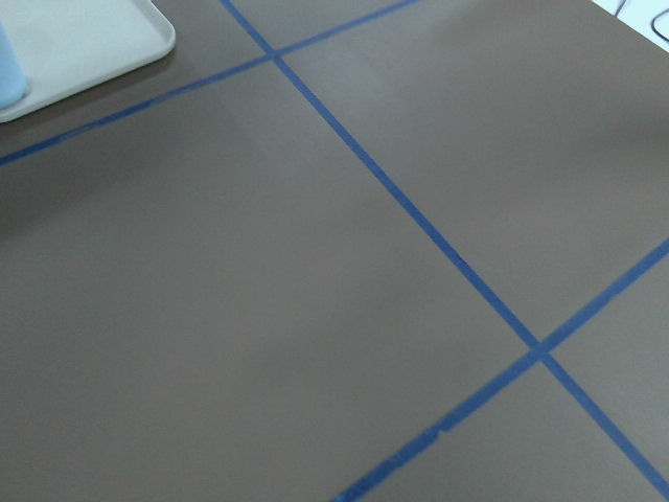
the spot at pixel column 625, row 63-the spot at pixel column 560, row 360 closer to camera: spot at pixel column 560, row 360
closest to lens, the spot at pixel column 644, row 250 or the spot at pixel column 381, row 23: spot at pixel column 644, row 250
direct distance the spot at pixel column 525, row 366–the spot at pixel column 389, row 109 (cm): 28.1
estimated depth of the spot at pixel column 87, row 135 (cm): 45.9
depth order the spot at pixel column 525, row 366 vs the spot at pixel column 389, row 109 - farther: spot at pixel column 389, row 109
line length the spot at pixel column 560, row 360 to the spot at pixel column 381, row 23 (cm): 42.0
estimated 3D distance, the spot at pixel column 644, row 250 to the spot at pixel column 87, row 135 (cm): 51.9
